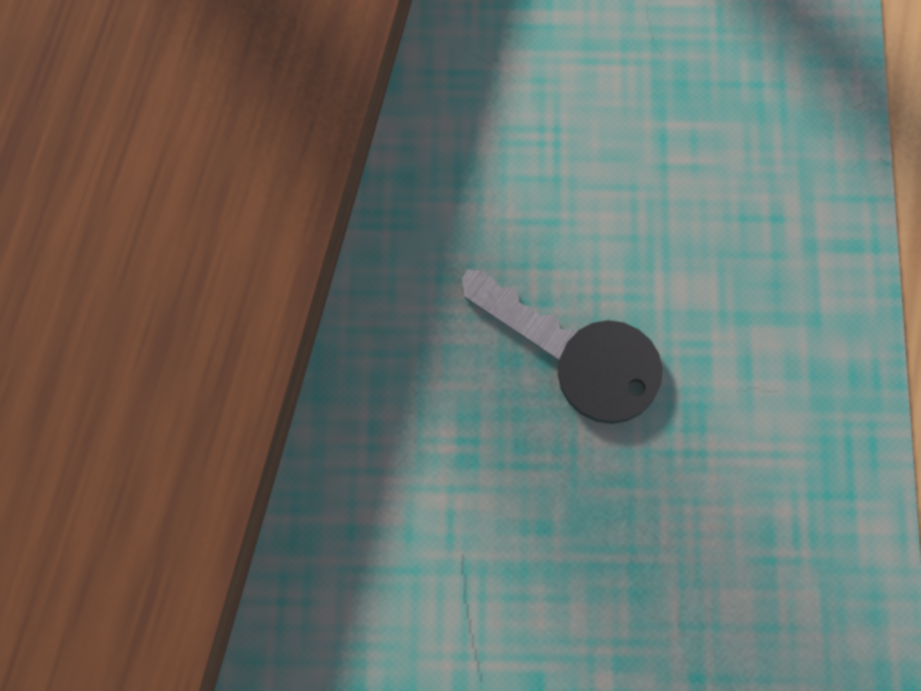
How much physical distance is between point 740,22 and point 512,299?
9.1 centimetres

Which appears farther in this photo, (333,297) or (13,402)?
(333,297)

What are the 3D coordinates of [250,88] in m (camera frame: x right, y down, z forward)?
(-0.047, -0.058, 0.311)

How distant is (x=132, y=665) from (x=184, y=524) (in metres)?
0.030

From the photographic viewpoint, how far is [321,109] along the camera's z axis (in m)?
0.309

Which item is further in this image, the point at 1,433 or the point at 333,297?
the point at 333,297

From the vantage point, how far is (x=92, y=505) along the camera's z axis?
0.285 metres

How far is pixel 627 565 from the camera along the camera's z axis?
300 mm

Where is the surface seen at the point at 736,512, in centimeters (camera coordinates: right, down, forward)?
(6.0, 3.6, 30.3)

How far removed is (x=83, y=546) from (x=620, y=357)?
122 mm

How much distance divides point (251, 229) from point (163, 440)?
0.163 ft

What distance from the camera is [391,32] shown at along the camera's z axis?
318 millimetres

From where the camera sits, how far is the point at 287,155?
1.005 ft

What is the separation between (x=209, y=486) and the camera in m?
0.286

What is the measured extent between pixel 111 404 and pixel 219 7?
0.312 ft

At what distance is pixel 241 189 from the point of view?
0.997 ft

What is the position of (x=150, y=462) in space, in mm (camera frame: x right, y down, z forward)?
(-65, 24, 288)

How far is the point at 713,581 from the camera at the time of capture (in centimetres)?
29.9

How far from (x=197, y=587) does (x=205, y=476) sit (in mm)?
23

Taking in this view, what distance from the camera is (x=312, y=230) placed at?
30.1 cm
